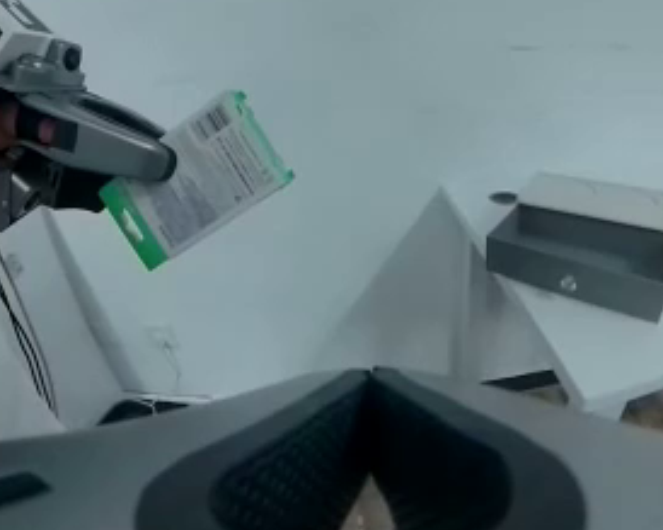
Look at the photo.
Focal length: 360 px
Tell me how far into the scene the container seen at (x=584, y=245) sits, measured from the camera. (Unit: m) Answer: around 0.463 metres
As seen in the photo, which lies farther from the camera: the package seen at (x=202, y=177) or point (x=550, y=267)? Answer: point (x=550, y=267)
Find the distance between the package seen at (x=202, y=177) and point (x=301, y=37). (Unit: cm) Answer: around 55.6 centimetres
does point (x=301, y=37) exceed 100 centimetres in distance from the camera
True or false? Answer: false
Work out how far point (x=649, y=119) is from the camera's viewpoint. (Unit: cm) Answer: around 64.9 centimetres
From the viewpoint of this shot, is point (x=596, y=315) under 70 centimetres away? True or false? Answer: true
